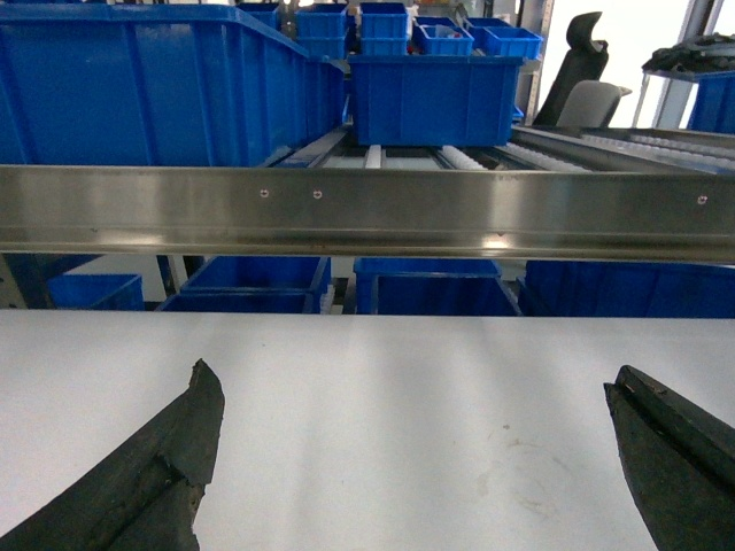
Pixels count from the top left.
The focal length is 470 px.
Q1. I'm trying to figure out if the spot at pixel <604, 271> or the spot at pixel <148, 37> is closer to the camera. Which?
A1. spot at pixel <148, 37>

Q2. Please report the distance between the lens and the spot at pixel <420, 235>. Use inches. Number only.
A2. 20.7

Q3. the spot at pixel <489, 287> vs the tall blue crate located at <151, 82>, which is further away
A3. spot at pixel <489, 287>

Q4. Please tell me whether the spot at pixel <698, 498> or the spot at pixel <439, 341> is farther from the camera.
A4. spot at pixel <439, 341>

Q5. Distance of the spot at pixel <283, 529> from the lens in inches? Number only.
A5. 13.4

Q6. I'd like to know the distance between the spot at pixel <489, 287> and the tall blue crate located at <151, 82>. Use inches. Number only.
A6. 37.8

